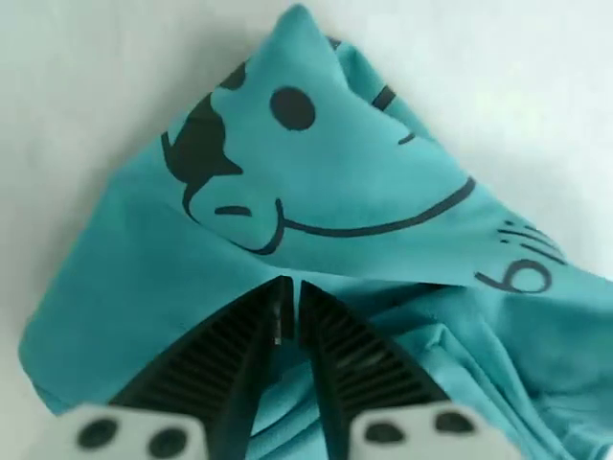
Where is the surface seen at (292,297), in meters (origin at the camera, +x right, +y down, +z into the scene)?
(-0.007, 0.020, 0.129)

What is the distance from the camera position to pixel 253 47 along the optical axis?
0.443 feet

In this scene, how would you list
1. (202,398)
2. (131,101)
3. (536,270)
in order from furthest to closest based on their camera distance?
(131,101), (536,270), (202,398)

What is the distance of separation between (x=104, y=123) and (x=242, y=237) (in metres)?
0.060

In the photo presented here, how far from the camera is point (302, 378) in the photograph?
136 millimetres

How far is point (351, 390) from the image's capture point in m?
0.086

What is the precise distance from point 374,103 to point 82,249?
10.2 centimetres

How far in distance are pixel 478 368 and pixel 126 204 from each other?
0.122 metres

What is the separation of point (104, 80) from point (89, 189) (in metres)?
0.036

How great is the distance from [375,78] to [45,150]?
0.110 metres

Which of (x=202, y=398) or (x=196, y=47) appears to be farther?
(x=196, y=47)

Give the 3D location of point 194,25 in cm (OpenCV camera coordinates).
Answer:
(-3.7, -6.3, 13.4)

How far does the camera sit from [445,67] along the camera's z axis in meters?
0.137

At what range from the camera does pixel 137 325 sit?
13.8cm

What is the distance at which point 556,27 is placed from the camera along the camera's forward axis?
0.438ft

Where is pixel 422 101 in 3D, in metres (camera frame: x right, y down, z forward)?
(0.034, -0.042, 0.139)

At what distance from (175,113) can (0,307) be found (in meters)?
0.099

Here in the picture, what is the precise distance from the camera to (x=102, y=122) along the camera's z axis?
0.141 metres

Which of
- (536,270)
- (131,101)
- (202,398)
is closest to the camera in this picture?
(202,398)

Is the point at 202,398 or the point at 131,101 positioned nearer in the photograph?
the point at 202,398

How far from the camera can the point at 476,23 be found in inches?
5.25

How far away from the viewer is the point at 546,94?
13.9cm
